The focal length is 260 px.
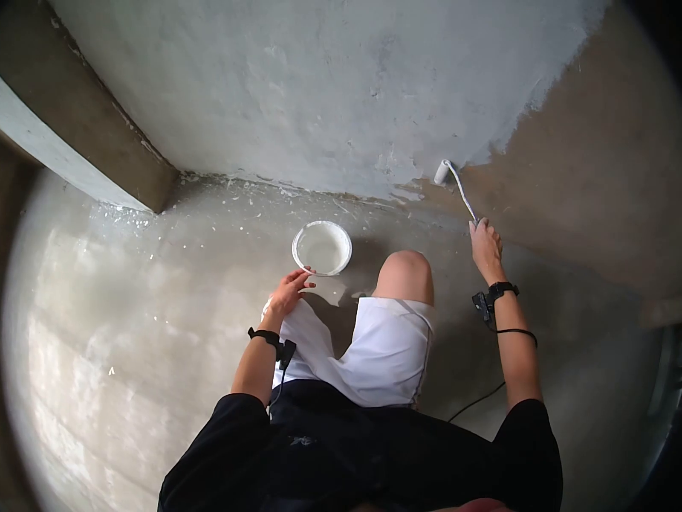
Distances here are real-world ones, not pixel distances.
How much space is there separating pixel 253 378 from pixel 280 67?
2.067 ft

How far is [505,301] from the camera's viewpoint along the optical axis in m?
0.47

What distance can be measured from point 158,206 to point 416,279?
3.567 feet

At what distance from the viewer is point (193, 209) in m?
0.97

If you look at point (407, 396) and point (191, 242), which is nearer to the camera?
point (407, 396)

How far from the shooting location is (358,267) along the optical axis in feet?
3.27

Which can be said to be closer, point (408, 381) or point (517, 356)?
point (517, 356)

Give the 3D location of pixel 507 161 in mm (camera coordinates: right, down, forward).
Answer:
(458, -252, 575)

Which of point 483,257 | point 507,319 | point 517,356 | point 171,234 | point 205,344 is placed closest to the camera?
point 517,356

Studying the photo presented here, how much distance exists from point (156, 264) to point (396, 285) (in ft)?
3.12

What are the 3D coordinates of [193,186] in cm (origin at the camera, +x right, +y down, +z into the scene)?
(-65.0, -31.3, 100.2)

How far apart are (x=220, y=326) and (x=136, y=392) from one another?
530 mm

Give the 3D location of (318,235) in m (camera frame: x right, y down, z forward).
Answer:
(-0.075, -0.070, 0.878)

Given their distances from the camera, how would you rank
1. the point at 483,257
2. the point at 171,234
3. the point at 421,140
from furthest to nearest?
the point at 171,234 → the point at 421,140 → the point at 483,257

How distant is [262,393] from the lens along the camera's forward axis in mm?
406

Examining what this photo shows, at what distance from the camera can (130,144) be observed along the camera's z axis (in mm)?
659

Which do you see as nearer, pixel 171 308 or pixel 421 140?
pixel 421 140

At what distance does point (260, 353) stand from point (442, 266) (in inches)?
31.90

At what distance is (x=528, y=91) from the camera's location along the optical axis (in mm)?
347

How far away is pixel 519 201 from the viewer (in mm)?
729

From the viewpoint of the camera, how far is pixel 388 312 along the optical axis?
46.7 cm

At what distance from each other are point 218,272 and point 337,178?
564 mm

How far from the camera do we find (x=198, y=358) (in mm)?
806
